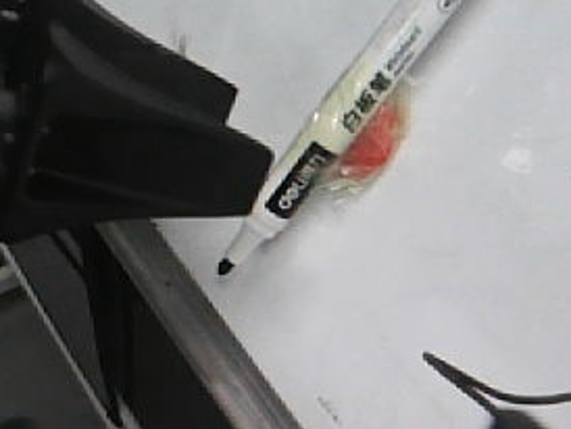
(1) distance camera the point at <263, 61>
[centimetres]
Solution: 37.4 cm
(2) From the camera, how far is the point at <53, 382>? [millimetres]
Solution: 1400 mm
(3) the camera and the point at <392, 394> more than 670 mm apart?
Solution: nope
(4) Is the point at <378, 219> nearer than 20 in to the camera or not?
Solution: yep
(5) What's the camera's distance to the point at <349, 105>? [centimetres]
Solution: 31.8 cm
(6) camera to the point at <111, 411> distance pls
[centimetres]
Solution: 80.3 cm
